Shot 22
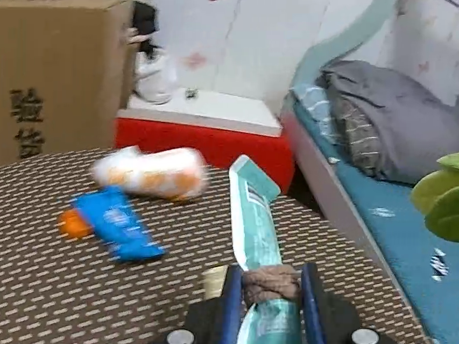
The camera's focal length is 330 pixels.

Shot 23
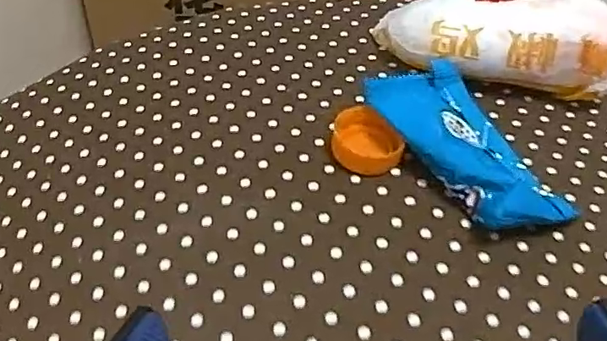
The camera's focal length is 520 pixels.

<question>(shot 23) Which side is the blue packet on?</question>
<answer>Right.</answer>
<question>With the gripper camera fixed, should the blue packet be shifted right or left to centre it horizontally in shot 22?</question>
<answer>Right.</answer>
